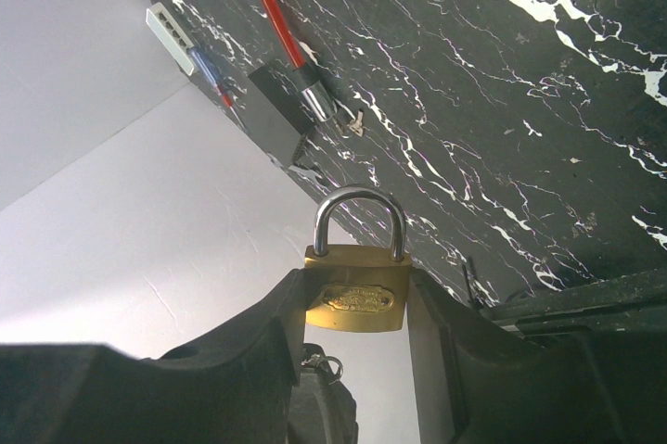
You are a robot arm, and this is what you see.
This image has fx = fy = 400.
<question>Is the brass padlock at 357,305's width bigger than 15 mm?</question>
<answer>yes</answer>
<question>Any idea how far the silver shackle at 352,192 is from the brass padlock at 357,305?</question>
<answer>~42 mm</answer>
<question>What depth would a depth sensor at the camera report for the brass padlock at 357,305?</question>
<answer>~143 mm</answer>
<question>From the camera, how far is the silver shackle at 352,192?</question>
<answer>~126 mm</answer>
